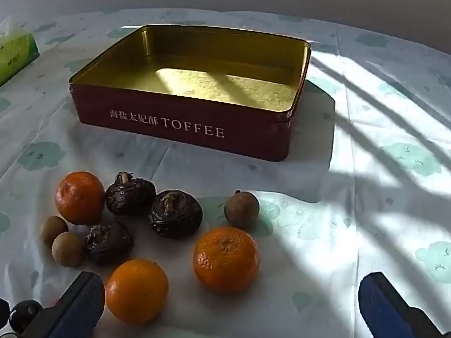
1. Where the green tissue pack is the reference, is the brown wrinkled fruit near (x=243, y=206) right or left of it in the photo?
Right
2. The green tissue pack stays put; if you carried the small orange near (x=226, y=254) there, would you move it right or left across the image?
Left
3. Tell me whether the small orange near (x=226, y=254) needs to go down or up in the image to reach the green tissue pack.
Up
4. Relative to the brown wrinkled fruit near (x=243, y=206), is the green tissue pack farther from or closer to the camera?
Farther
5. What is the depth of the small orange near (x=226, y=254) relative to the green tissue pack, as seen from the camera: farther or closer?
Closer
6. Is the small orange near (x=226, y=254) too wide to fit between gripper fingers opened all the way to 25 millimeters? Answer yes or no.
Yes
